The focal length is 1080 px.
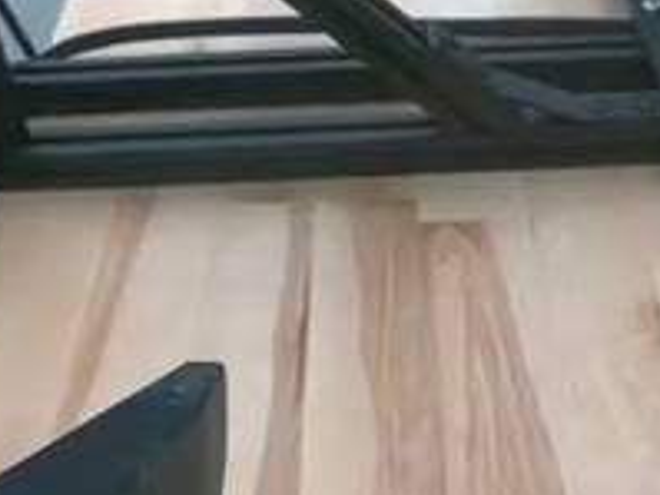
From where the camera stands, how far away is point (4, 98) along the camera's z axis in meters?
0.458

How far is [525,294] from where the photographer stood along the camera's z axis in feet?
1.357

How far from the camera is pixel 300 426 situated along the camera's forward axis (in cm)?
37.6

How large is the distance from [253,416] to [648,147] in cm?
20.7

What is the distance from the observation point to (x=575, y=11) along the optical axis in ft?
1.809

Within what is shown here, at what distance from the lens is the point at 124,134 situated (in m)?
0.482

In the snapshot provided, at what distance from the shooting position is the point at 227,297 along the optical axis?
42.4 cm

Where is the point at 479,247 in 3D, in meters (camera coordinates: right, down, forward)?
(0.061, 0.000, 0.434)

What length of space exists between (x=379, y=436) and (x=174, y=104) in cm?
20.5

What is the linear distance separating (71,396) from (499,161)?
203mm

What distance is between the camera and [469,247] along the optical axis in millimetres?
434

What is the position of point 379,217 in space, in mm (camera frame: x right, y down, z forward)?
(21, -13, 450)

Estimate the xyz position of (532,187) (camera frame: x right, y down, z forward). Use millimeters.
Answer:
(87, -26, 457)

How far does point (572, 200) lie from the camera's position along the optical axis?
1.476 ft

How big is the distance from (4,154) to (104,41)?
9.3cm

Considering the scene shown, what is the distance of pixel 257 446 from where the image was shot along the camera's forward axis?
37.1 cm
